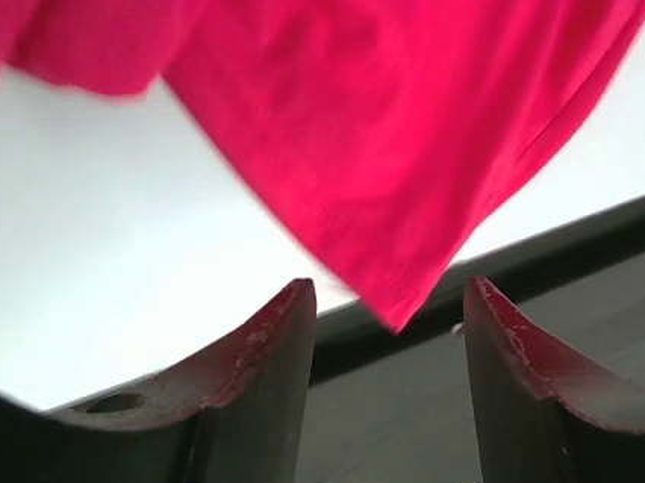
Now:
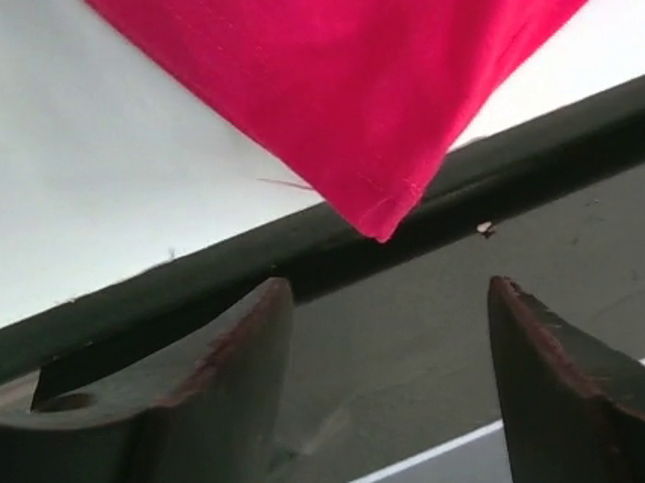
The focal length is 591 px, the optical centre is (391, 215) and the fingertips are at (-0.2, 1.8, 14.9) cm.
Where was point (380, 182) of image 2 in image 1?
[402, 288]
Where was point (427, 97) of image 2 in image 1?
[435, 233]
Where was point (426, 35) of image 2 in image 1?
[436, 194]
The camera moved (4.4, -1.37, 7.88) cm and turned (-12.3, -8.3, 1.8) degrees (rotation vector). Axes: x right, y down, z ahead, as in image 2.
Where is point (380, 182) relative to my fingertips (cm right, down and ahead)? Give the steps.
Match in image 1: (402, 288)
Lens distortion: small
Without the rotation = (402, 288) rotated by (12.3, 8.3, -1.8) degrees = (489, 159)
Shift in x = 489 - 380 = 109 px
Pixels from centre = 489 - 391 = 98 px
Depth = (focal length × move right - pixels from centre × move ahead) / shift = (591 × 4.4 - 98 × 7.88) / 109 = (2600.4 - 772.24) / 109 = 1828.16 / 109 = 16.8 cm
Right of the camera = (x - centre x) × depth / focal length = (380 - 391) × 16.8 / 591 = -0.3 cm
Down from the camera = (y - centre y) × depth / focal length = (182 - 215) × 16.8 / 591 = -0.9 cm
From the fingertips = (right, down, depth) - fingertips = (-0.3, -0.9, 16.8) - (-0.2, 1.8, 14.9) = (-0.1, -2.7, 1.9) cm
Would the fingertips close on that exact spot? no
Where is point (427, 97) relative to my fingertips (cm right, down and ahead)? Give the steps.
Match in image 1: (435, 233)
Lens distortion: small
Without the rotation = (435, 233) rotated by (12.3, 8.3, -1.8) degrees = (523, 101)
Shift in x = 523 - 427 = 96 px
Pixels from centre = 523 - 391 = 132 px
Depth = (focal length × move right - pixels from centre × move ahead) / shift = (591 × 4.4 - 132 × 7.88) / 96 = (2600.4 - 1040.16) / 96 = 1560.24 / 96 = 16.3 cm
Right of the camera = (x - centre x) × depth / focal length = (427 - 391) × 16.3 / 591 = 1.0 cm
Down from the camera = (y - centre y) × depth / focal length = (97 - 215) × 16.3 / 591 = -3.3 cm
From the fingertips = (right, down, depth) - fingertips = (1.0, -3.3, 16.3) - (-0.2, 1.8, 14.9) = (1.2, -5.1, 1.4) cm
Would the fingertips close on that exact spot? no
